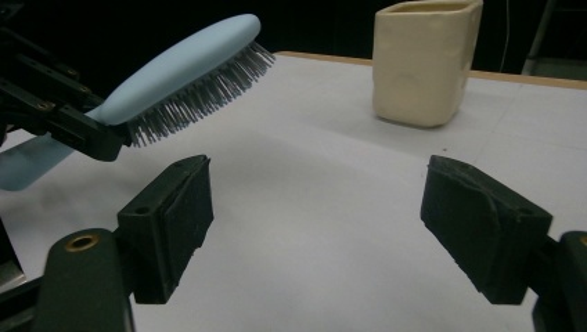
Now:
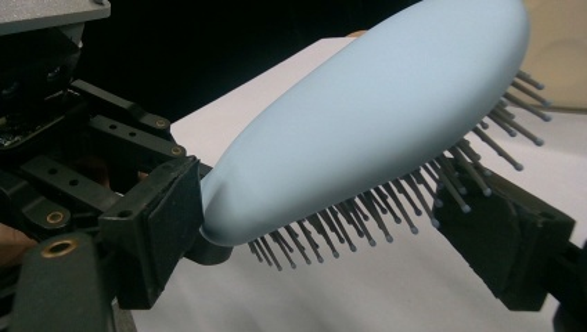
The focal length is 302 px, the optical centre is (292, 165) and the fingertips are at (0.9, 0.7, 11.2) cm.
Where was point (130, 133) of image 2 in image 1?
[48, 71]
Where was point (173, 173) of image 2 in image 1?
[86, 105]
